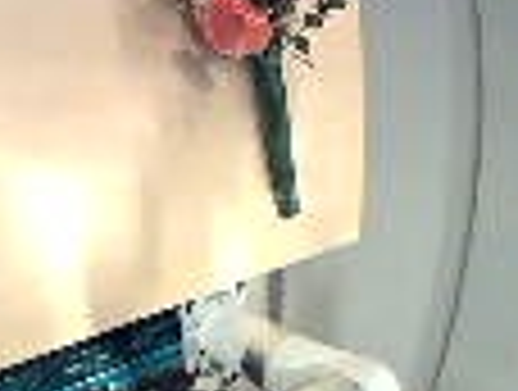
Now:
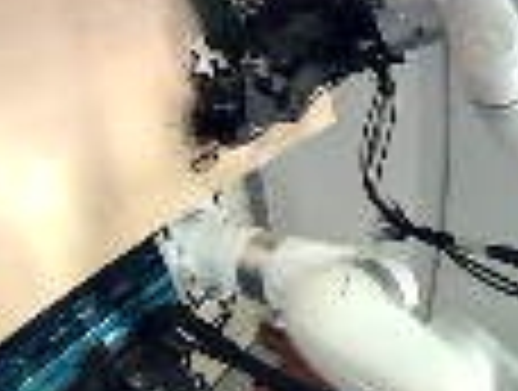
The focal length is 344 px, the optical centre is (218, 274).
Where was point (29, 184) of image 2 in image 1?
[89, 237]
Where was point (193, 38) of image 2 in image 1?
[252, 153]
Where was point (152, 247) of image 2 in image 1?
[173, 316]
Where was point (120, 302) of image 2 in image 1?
[132, 356]
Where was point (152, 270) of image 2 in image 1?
[167, 336]
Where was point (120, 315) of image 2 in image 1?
[129, 368]
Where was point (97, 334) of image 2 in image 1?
[104, 379]
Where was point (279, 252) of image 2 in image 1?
[283, 346]
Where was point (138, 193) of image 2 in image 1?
[178, 265]
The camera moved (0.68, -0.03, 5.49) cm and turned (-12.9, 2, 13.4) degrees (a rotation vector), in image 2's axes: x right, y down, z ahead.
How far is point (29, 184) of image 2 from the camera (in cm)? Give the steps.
In image 1: (89, 237)
Lens distortion: too large to triangulate
Depth by eye ~ 29.9 cm
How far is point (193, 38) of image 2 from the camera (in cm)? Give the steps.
In image 1: (252, 153)
Lens distortion: too large to triangulate
Depth by eye ~ 37.9 cm
